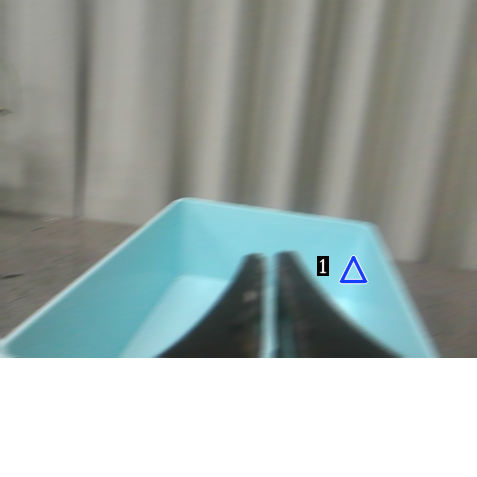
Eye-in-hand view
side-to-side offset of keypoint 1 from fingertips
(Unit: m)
right 0.105
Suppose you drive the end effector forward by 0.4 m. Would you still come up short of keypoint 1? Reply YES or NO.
NO
